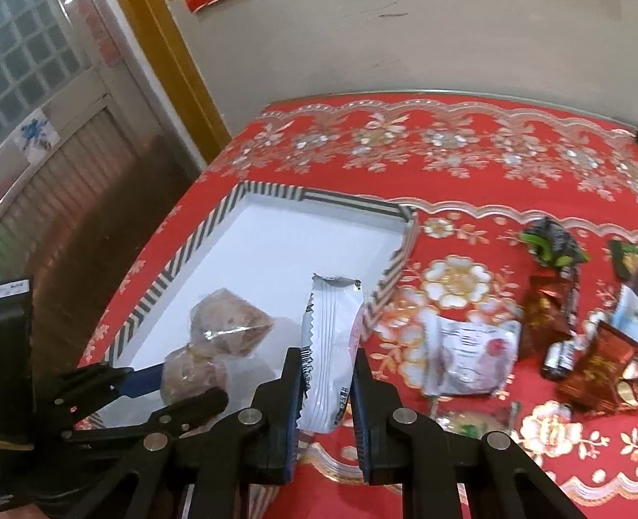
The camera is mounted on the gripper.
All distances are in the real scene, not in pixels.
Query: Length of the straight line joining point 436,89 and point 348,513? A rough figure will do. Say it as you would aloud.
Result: Sixty-four centimetres.
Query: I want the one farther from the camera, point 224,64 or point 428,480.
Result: Point 224,64.
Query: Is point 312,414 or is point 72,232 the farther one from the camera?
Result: Point 72,232.
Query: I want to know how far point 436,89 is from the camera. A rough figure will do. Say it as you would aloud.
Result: Fifty centimetres.
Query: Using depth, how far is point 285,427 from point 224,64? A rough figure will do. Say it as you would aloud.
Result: Seventy-four centimetres.
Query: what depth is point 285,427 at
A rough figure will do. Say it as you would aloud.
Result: Seven centimetres.
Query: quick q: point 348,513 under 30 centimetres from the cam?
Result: Yes.
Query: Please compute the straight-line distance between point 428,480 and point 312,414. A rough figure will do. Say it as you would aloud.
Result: Five centimetres.
